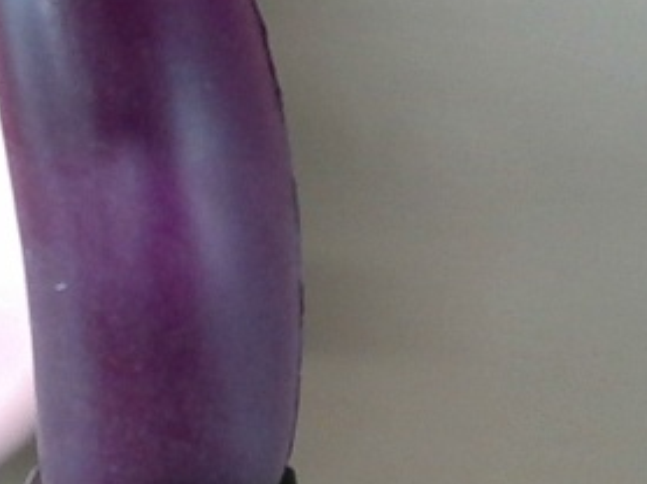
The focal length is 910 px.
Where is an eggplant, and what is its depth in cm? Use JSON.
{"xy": [140, 98], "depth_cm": 9.8}
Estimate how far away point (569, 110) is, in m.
0.255
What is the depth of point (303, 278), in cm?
27.5
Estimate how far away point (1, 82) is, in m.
0.104
